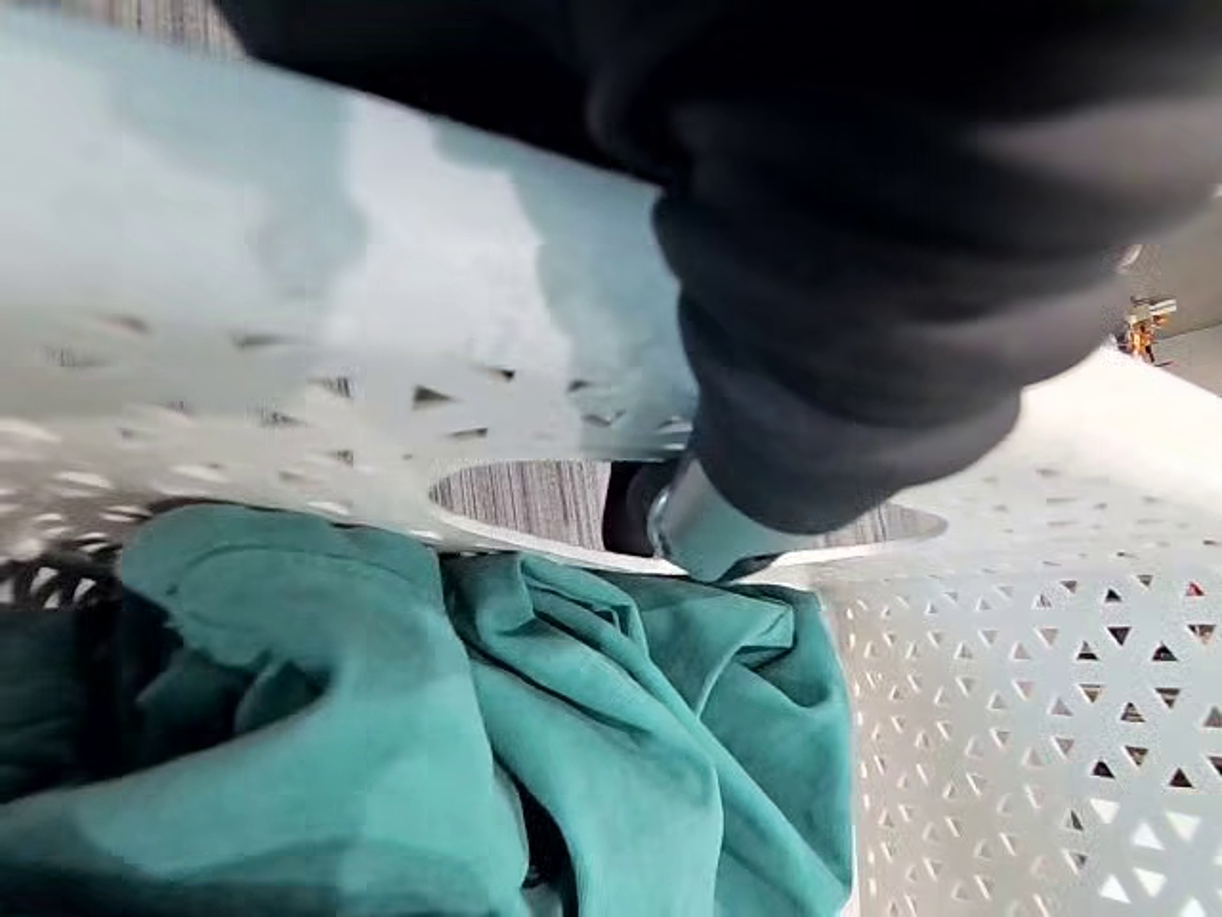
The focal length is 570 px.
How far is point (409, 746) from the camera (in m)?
0.102
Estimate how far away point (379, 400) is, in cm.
7.8
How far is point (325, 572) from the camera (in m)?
0.114
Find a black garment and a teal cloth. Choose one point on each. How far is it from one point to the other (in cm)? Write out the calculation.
Black garment: pixel (909, 186), depth ≈ 4.3 cm
Teal cloth: pixel (426, 702), depth ≈ 10.4 cm
Gap across the image ≈ 8.5 cm
Depth gap = 10.4 − 4.3 = 6.1 cm
Straight-line distance = √(gap across the image² + depth gap²) = √(8.5² + 6.1²) = 10.5 cm
